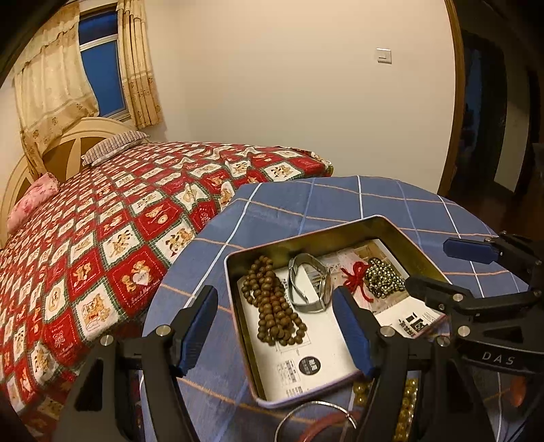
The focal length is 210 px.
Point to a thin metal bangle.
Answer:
(316, 417)

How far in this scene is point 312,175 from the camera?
0.506 metres

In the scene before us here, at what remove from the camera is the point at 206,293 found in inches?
4.16

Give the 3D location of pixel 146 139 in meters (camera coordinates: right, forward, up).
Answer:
(-1.099, 1.415, 0.817)

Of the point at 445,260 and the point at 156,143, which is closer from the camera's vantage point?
the point at 445,260

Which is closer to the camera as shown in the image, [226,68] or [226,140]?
[226,68]

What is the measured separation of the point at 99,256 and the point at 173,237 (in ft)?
0.511

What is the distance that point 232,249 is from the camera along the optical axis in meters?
0.272

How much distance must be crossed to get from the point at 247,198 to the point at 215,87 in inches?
73.35

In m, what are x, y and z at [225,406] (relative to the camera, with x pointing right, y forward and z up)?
(-0.039, 0.124, -0.140)

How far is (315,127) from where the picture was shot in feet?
4.265

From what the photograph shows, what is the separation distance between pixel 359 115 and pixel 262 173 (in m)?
1.012

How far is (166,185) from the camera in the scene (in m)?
0.460

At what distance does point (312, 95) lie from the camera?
1.163 meters

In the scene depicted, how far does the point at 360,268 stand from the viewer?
0.750ft

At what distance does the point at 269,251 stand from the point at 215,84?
199.9cm

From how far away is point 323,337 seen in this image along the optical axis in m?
0.175

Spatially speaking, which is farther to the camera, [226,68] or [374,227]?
[226,68]
